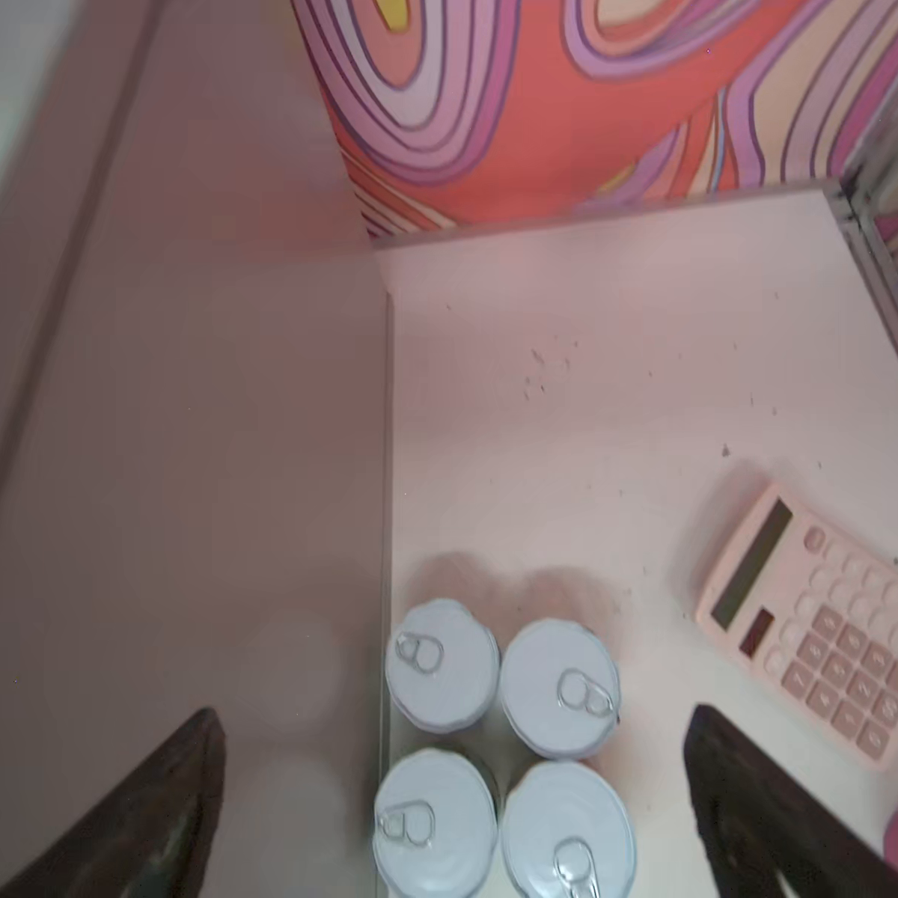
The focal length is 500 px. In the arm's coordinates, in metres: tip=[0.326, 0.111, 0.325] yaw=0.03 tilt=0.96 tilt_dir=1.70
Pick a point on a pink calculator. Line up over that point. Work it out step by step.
Pink calculator: at (822, 614)
Where the gripper would land: (505, 729)
Gap right in the image ≈ 0.220 m
Gap up in the image ≈ 0.062 m
Image right, in the arm's axes = (cos(yaw), sin(yaw)) = (cos(0.03), sin(0.03)) = (1.000, 0.030)
Image up, in the arm's axes = (-sin(yaw), cos(yaw)) = (-0.030, 1.000)
Move = gap right × image right + gap up × image up = 0.220 × (1.000, 0.030) + 0.062 × (-0.030, 1.000) = (0.218, 0.069) m
Goal = tip + move = (0.326, 0.111) + (0.218, 0.069) = (0.544, 0.180) m
Distance to move = √(0.218² + 0.069²) = 0.229 m
Lined up before the move (within 0.02 m)? 0.229 ≥ 0.02, so no
